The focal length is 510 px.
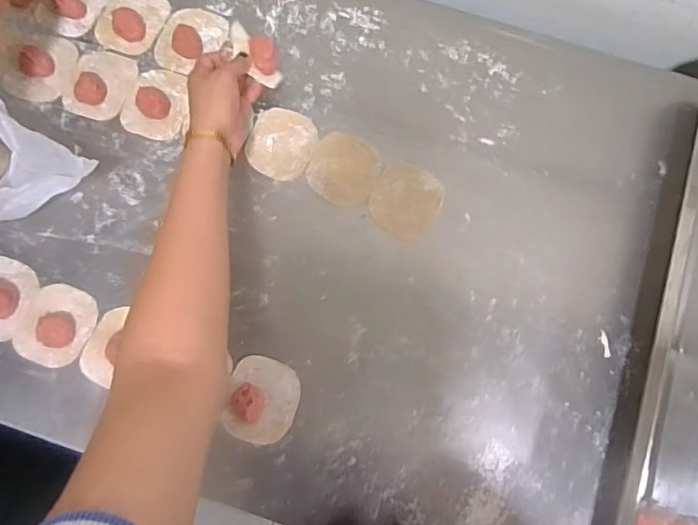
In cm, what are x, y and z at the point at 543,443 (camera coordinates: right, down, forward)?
(19.7, 18.4, 51.3)

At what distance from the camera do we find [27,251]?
0.55m

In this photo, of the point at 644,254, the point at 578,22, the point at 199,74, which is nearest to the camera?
the point at 199,74

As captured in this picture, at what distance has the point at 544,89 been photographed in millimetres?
591

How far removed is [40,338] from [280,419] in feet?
0.85

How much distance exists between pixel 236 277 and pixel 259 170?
12.4 cm

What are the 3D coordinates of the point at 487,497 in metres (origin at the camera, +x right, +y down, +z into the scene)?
(0.137, 0.233, 0.501)

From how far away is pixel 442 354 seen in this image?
0.53 meters

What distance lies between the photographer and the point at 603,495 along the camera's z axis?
1.654 feet

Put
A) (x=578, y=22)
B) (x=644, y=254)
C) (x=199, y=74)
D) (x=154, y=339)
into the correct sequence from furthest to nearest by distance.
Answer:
(x=578, y=22)
(x=644, y=254)
(x=199, y=74)
(x=154, y=339)

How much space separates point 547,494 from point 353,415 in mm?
208

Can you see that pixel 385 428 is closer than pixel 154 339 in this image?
No

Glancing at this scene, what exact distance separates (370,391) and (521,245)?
226 mm

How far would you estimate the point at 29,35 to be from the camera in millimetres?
589

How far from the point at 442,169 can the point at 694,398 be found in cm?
35.4

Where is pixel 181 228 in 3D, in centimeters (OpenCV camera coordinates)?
(-13.1, -2.6, 39.5)

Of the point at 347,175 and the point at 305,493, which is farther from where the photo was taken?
the point at 347,175

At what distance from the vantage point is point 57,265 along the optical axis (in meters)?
0.55

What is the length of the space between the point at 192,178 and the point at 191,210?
1.34 inches

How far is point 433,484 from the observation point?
50.4cm

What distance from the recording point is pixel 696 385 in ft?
1.71

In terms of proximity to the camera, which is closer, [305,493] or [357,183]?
[305,493]

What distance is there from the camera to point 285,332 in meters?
0.53
